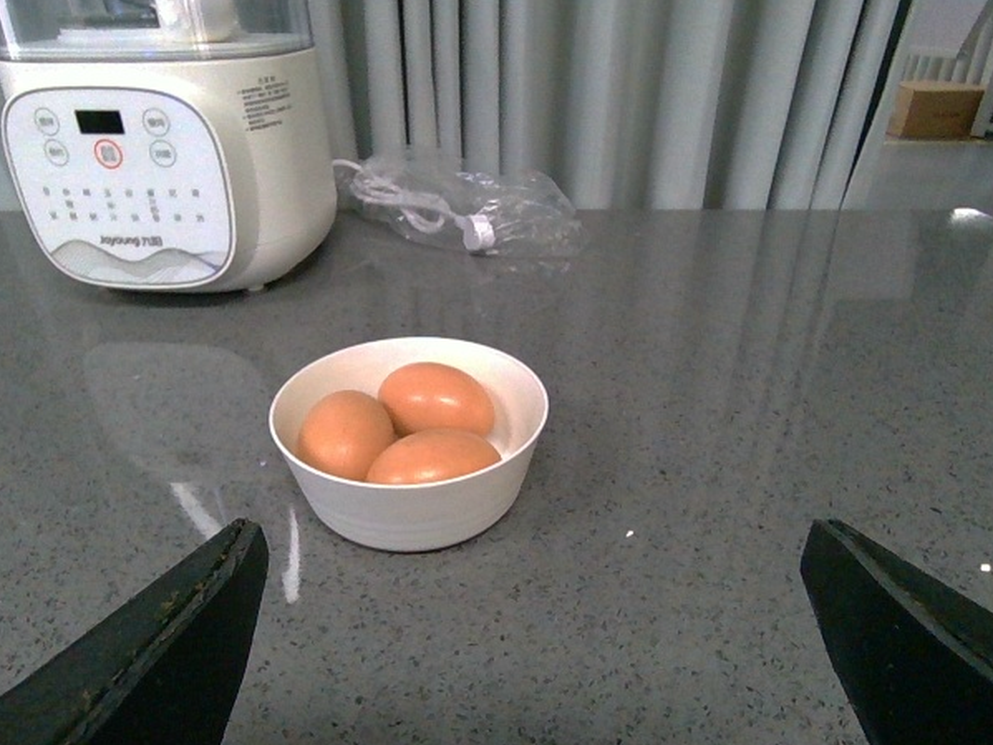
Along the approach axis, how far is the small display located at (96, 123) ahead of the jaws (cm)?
Still 36.7 cm.

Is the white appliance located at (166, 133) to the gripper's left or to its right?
Left!

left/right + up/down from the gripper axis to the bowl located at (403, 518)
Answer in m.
You'd move 0.033 m left and 0.097 m down.

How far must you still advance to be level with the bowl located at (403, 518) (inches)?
Around 4.6 in forward.

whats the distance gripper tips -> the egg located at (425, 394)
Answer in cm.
I'd put it at 21.1 cm.

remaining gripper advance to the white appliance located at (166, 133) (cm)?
36.4 cm.

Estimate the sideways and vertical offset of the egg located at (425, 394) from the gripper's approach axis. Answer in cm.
Shift 2.9 cm left and 8.6 cm down.

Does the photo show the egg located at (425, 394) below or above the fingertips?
The egg located at (425, 394) appears above the fingertips in the photo.

